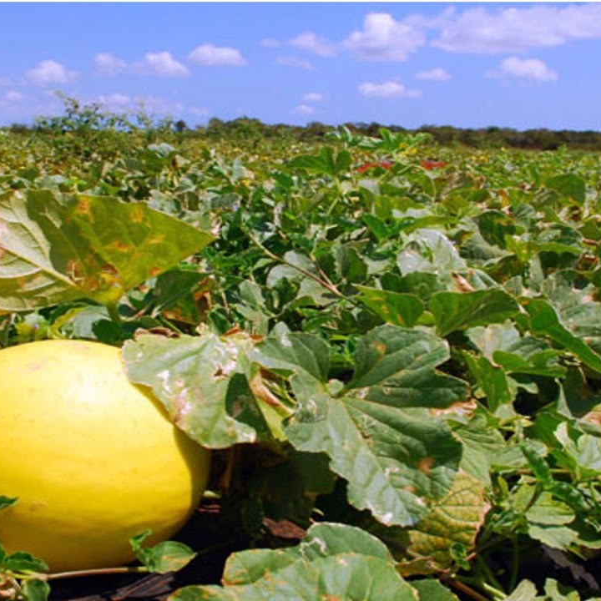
<question>Checking: how far is the green leaf at [67, 250] from the ripe melon fruit at [56, 452]?
[A] 30.1 centimeters
[B] 16.3 centimeters
[C] 55.6 centimeters</question>
<answer>[B] 16.3 centimeters</answer>
<question>Let's figure out how wide the green stem at [97, 573] is.</question>
<answer>0.5 centimeters</answer>
<question>the depth at the ripe melon fruit at [56, 452]?
[A] 45.5 centimeters
[B] 26.7 centimeters
[C] 132.5 centimeters
[D] 77.7 centimeters</question>
<answer>[D] 77.7 centimeters</answer>
